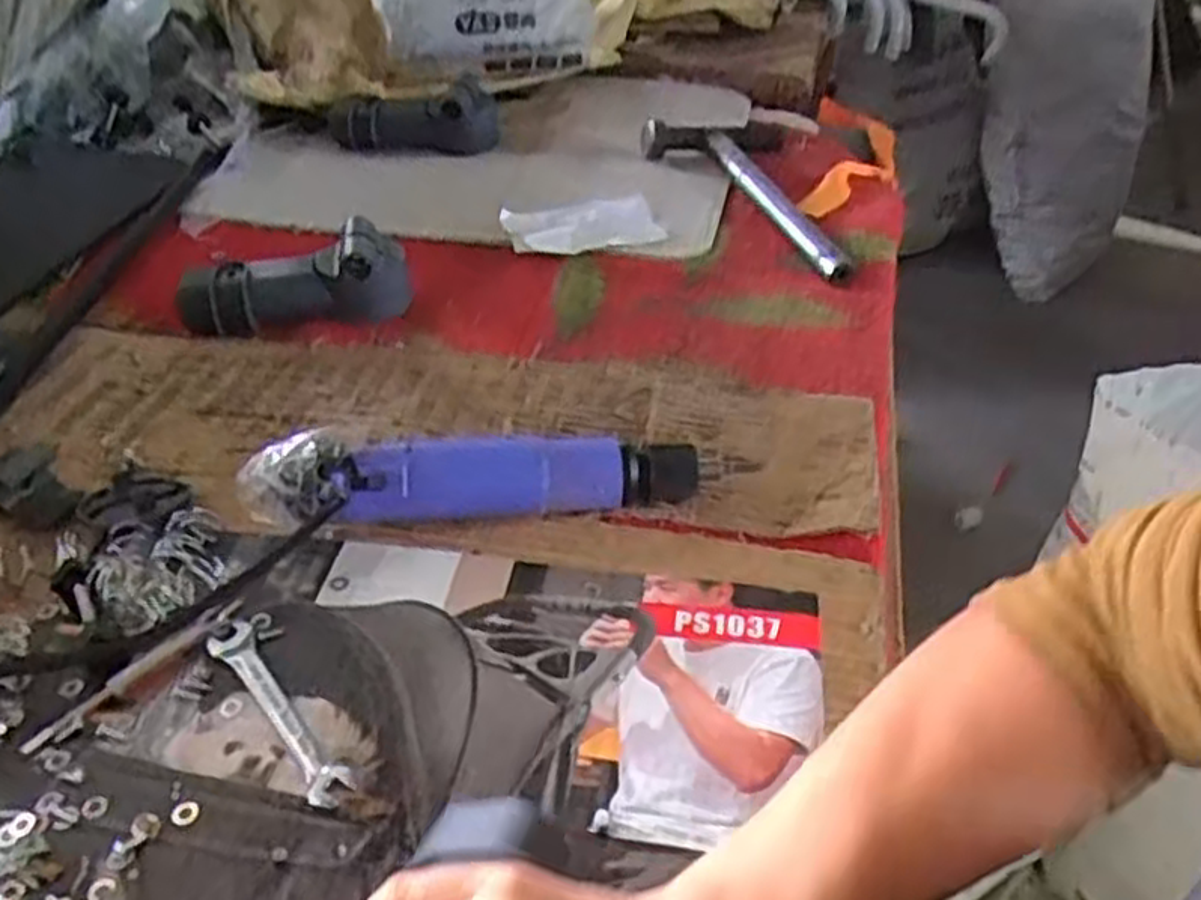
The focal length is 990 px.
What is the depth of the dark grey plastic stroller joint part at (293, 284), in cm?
72.2
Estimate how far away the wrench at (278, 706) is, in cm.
44.5
